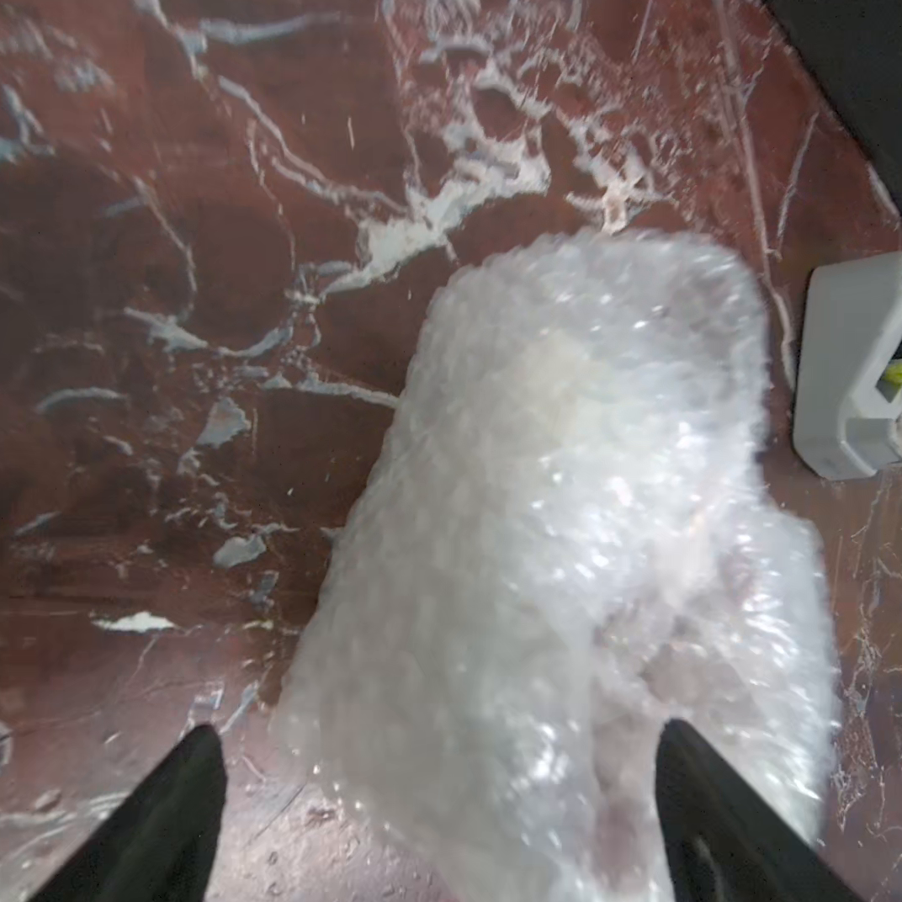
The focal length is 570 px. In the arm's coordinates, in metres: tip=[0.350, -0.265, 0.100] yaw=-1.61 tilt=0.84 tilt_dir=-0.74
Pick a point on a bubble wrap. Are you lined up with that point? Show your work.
Bubble wrap: at (566, 548)
Where the gripper would land if lowered straight down: (281, 656)
Gap right in the image ≈ 0.025 m
Gap up in the image ≈ 0.030 m
Image right, in the arm's axes = (cos(yaw), sin(yaw)) = (cos(-1.61), sin(-1.61)) = (-0.039, -0.999)
Image up, in the arm's axes = (-sin(yaw), cos(yaw)) = (0.999, -0.039)
Move = gap right × image right + gap up × image up = 0.025 × (-0.039, -0.999) + 0.030 × (0.999, -0.039) = (0.029, -0.026) m
Target = tip + move = (0.350, -0.265) + (0.029, -0.026) = (0.379, -0.291) m
Distance to move = √(0.029² + (-0.026)²) = 0.039 m
Lined up (within 0.02 m)? 0.039 ≥ 0.02, so no
